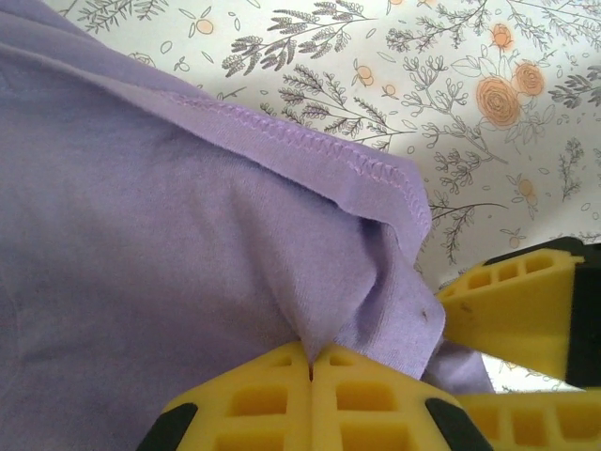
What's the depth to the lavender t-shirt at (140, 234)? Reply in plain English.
Close to 15 cm.

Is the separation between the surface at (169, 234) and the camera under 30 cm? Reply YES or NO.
YES

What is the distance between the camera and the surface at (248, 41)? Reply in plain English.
Roughly 21 cm.

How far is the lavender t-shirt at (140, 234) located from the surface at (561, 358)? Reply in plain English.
roughly 18 cm

